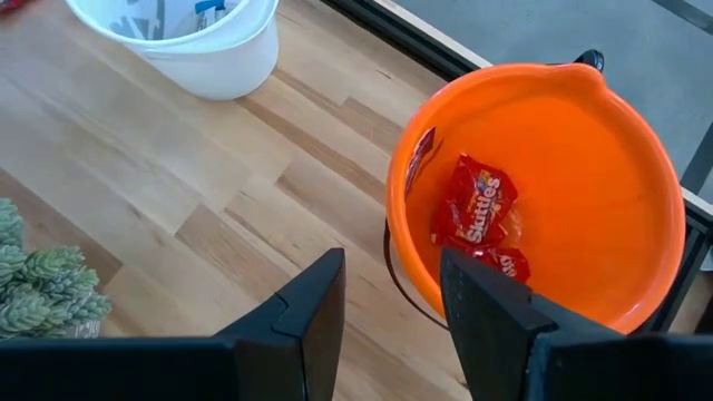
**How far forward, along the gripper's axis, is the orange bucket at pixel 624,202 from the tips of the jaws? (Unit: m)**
Around 0.120 meters.

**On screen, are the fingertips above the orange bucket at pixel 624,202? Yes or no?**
No.

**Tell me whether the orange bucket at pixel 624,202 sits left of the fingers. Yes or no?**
No.

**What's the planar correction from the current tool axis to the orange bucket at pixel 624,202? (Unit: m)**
Right: 0.157 meters and down: 0.026 meters.

